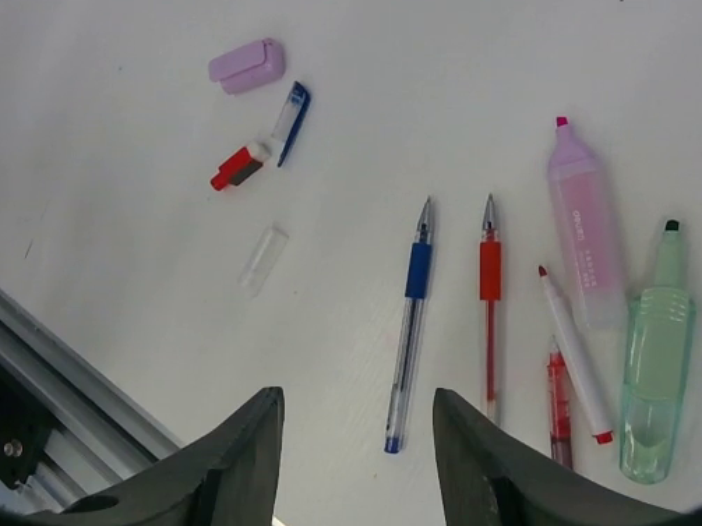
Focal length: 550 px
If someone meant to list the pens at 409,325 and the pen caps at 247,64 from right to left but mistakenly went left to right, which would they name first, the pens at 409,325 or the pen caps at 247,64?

the pen caps

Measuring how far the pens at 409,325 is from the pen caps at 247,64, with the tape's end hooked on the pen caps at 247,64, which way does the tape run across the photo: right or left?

right

